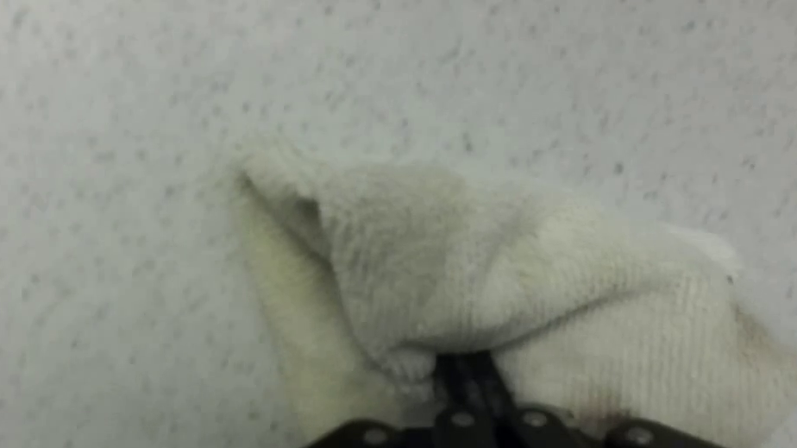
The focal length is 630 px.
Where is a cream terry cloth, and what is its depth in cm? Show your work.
Location: (417, 262)
Opposite edges: (258, 288), (745, 304)
Apparent span = √((745 − 258)² + (304 − 288)²) = 487 px
Actual span ≈ 11.8 cm
Distance from the camera = focal length × actual span ÷ apparent span = 630 × 11.8 ÷ 487 = 15.3 cm
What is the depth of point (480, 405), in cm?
13.6
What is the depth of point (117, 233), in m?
0.145
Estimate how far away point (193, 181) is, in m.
0.149
